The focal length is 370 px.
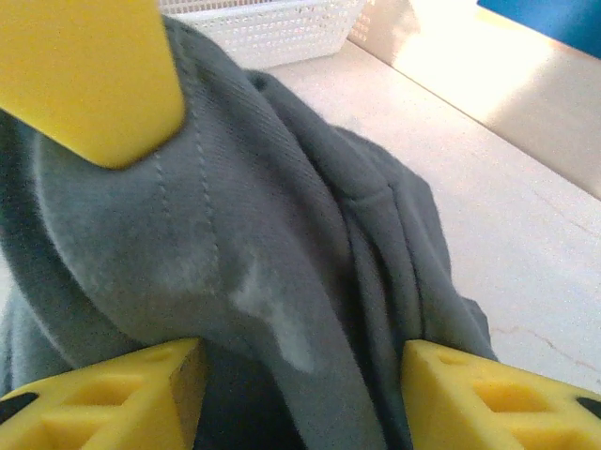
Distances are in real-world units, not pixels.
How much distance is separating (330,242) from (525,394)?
0.048m

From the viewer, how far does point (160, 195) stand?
68mm

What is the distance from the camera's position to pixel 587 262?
0.365 meters

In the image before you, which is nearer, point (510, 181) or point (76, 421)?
point (76, 421)

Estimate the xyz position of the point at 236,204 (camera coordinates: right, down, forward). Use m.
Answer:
(-0.012, -0.004, 0.072)

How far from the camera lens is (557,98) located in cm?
42.9

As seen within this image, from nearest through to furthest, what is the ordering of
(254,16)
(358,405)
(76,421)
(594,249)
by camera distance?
1. (76,421)
2. (358,405)
3. (594,249)
4. (254,16)

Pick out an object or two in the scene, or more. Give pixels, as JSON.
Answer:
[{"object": "t-shirt", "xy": [282, 235]}]

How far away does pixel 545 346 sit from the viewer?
0.988 ft

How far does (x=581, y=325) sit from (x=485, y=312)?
0.086 m

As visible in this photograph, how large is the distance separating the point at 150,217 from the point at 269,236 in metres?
0.023

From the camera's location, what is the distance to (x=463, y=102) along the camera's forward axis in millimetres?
525

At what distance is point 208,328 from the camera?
3.26 inches

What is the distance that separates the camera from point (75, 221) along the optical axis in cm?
6.6

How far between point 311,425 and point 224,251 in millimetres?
43

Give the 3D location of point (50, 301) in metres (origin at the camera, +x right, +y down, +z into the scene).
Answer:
(-0.051, 0.016, 0.075)

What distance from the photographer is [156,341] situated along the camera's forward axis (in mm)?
83

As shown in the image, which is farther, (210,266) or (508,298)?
(508,298)
